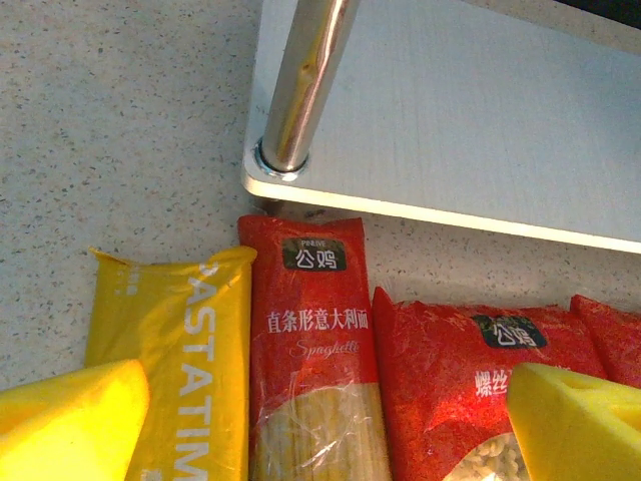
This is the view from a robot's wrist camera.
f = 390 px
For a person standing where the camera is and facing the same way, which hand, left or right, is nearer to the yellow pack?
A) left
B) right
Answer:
A
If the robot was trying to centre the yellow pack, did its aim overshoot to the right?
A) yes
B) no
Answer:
A
